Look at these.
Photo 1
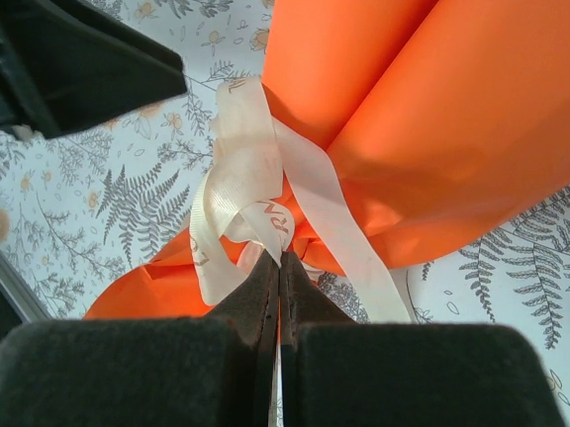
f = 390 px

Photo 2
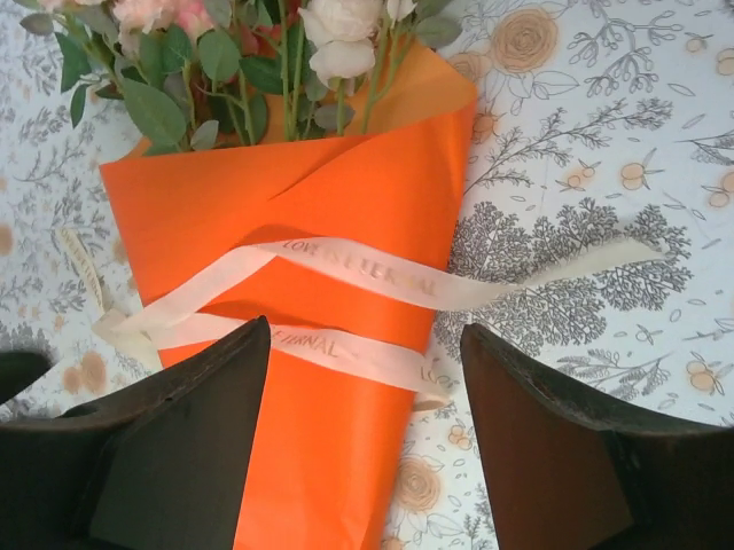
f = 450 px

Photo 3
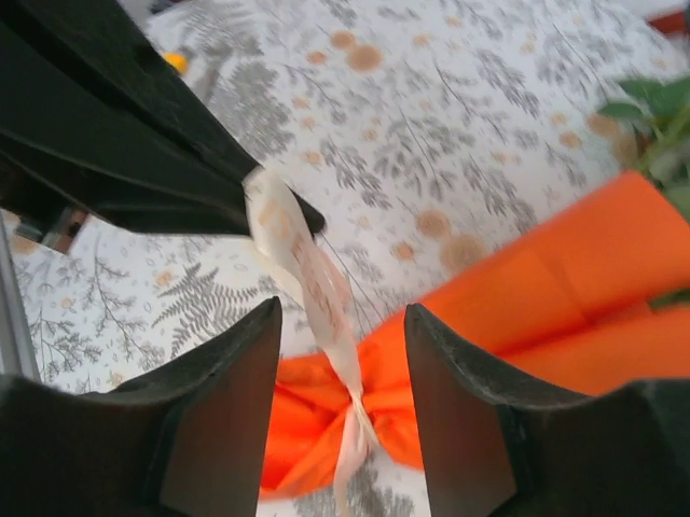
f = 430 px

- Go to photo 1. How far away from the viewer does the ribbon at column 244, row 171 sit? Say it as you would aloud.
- seventeen centimetres
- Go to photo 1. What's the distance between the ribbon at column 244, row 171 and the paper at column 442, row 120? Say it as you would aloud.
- nine centimetres
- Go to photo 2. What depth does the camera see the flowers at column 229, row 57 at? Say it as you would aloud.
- thirty-two centimetres
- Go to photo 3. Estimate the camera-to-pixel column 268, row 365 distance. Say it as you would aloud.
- thirteen centimetres
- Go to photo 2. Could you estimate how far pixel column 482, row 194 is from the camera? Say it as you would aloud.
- twenty-nine centimetres
